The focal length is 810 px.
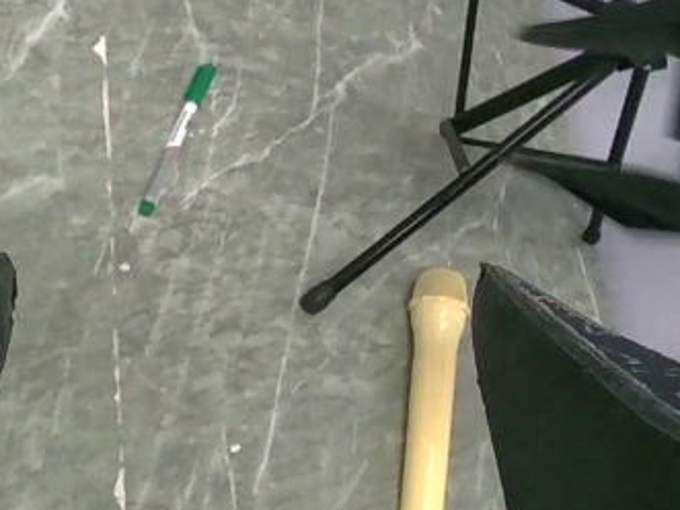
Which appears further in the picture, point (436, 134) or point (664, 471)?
point (436, 134)

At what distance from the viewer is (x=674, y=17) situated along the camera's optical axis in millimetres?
339

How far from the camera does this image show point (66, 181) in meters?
0.515

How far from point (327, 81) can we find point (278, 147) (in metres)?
0.099

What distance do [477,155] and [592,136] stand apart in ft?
0.842

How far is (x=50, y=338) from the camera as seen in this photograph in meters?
0.483

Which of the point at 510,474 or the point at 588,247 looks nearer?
the point at 510,474

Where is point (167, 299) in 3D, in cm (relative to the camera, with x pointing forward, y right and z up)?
(54.5, -11.8, -3.0)

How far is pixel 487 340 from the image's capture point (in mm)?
142

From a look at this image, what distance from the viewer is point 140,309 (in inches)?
20.83

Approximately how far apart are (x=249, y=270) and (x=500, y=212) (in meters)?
0.329

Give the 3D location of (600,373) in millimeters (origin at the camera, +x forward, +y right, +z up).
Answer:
(96, 30, -13)

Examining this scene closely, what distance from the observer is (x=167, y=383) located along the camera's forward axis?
529mm

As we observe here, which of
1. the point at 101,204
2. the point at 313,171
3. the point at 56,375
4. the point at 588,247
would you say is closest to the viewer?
the point at 56,375

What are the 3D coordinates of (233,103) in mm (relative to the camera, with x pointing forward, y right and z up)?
(629, -85, 120)

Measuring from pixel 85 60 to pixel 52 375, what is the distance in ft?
0.725

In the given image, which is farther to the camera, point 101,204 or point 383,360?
point 383,360

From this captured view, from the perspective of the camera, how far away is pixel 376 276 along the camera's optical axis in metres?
0.685

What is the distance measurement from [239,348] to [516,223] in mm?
381

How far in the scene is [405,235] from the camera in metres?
0.616

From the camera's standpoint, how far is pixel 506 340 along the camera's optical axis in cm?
13.1

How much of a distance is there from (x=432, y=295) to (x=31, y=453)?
33.9 centimetres

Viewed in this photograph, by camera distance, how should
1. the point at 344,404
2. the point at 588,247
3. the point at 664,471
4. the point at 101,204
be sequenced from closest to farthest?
the point at 664,471
the point at 101,204
the point at 344,404
the point at 588,247
